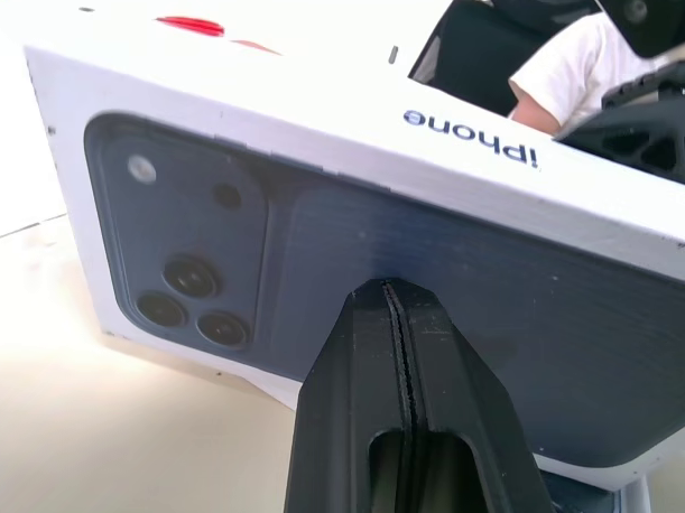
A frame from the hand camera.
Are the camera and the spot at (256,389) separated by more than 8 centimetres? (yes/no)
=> Yes
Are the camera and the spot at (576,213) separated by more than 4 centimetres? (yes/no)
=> Yes
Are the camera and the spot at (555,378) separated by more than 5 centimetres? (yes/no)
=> Yes
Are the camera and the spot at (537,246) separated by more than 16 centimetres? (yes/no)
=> No
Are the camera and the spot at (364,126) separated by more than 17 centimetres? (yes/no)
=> No
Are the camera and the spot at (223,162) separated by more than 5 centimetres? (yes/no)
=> Yes
